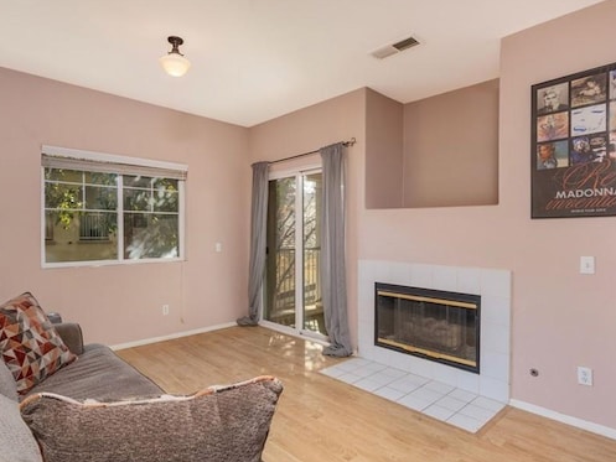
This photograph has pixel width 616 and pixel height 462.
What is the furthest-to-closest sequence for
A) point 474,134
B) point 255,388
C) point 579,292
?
1. point 474,134
2. point 579,292
3. point 255,388

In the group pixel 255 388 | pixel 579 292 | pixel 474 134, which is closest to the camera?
pixel 255 388

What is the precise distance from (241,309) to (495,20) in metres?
4.15

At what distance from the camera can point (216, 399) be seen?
805mm

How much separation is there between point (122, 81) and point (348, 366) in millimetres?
3538

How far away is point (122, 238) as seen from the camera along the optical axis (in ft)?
13.1

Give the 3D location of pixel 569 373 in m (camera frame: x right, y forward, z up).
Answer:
(1.78, 2.57, -0.98)

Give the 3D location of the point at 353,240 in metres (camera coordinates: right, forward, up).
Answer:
(0.48, 3.92, -0.11)

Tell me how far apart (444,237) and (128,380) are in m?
2.66

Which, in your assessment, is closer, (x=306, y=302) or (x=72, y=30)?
(x=72, y=30)

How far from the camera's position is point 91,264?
371cm

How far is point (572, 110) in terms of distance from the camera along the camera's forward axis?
260 centimetres

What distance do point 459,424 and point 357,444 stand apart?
77 cm

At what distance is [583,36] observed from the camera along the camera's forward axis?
8.52ft

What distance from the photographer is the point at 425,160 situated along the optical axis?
13.6 feet

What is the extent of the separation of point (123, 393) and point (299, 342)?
265 cm

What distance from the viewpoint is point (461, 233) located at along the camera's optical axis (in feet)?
10.3

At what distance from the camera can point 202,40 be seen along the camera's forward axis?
280 centimetres

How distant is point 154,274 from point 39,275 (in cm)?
113

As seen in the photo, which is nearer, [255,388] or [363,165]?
[255,388]

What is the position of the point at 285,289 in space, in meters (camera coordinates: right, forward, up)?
(-0.30, 4.76, -0.77)

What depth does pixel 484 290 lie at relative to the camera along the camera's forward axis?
3.00 meters

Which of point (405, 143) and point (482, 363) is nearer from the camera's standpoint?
point (482, 363)
